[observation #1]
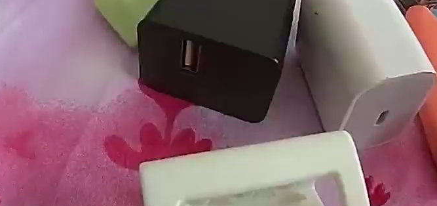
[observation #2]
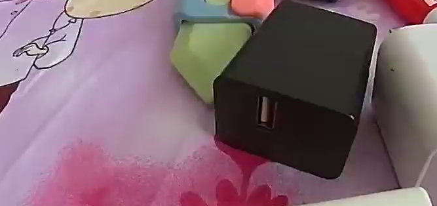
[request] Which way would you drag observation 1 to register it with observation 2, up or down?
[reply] down
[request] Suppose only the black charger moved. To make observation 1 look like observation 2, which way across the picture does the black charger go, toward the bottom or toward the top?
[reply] toward the bottom
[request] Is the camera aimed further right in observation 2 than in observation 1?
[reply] no
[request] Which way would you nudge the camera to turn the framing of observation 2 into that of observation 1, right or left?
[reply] right
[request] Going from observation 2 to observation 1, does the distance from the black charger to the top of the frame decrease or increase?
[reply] decrease
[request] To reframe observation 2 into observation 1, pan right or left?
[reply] right
